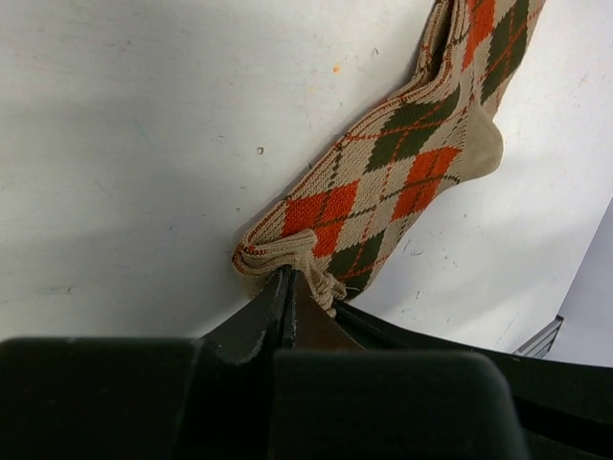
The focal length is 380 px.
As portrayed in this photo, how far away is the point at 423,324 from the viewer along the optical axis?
11.18 inches

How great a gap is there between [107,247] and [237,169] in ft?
0.160

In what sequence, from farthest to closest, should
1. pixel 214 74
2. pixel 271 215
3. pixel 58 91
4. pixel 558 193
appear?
1. pixel 558 193
2. pixel 271 215
3. pixel 214 74
4. pixel 58 91

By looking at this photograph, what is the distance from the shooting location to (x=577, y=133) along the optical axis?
33.7 centimetres

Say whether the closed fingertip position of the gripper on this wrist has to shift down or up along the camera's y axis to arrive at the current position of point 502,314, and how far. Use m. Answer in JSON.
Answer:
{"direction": "down", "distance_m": 0.072}

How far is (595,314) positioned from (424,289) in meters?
0.521

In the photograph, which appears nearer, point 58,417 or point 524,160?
point 58,417

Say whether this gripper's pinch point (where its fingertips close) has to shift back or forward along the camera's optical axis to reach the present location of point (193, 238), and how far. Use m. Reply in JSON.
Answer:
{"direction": "back", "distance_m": 0.018}

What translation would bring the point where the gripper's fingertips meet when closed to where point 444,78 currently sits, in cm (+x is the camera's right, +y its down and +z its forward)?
(6.9, -8.7, 1.9)

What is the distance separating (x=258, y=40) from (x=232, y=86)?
0.66 inches

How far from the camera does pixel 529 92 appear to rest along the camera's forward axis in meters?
0.247

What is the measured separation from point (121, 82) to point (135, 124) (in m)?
0.011

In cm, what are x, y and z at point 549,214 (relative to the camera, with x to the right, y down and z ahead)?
(24.8, -1.9, 37.7)

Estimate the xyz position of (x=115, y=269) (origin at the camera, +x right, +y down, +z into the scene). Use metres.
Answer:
(-0.060, 0.012, 0.118)

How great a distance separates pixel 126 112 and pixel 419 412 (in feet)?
0.345

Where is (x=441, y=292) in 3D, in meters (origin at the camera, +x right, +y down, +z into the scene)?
(0.102, 0.045, 0.281)

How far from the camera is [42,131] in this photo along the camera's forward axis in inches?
3.65

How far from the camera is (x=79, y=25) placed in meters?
0.090

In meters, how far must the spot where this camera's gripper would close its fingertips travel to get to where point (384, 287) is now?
0.095

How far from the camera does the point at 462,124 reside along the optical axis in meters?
0.199

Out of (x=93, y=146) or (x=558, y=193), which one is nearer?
(x=93, y=146)

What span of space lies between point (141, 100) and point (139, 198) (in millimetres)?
29

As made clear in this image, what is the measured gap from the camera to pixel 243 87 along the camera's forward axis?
12.2 cm

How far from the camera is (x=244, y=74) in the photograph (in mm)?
120

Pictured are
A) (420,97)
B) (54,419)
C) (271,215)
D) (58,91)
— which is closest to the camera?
(54,419)

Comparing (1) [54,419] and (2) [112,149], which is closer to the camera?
(1) [54,419]

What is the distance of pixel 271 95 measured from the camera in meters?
0.129
